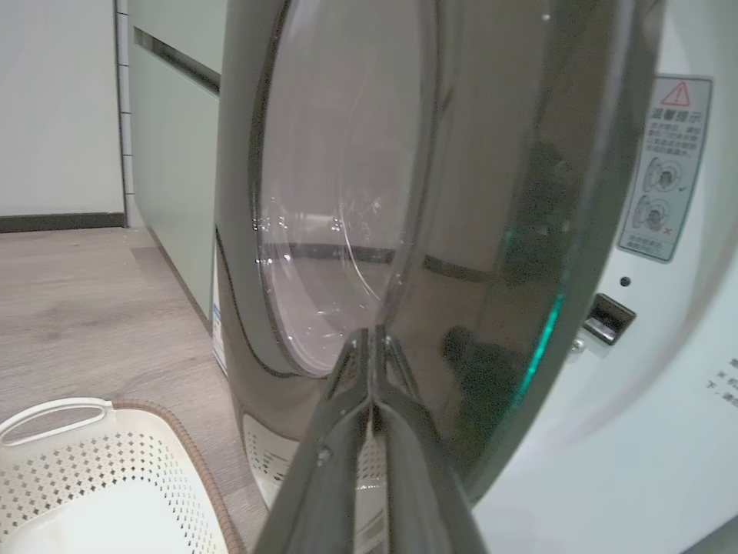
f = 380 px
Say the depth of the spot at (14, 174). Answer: Around 88.8 cm
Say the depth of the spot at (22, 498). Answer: Around 42.0 cm
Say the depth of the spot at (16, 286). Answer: Around 78.7 cm
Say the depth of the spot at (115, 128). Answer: Around 95.9 cm
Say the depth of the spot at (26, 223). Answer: Around 95.7 cm
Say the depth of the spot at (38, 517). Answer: Around 44.2 cm
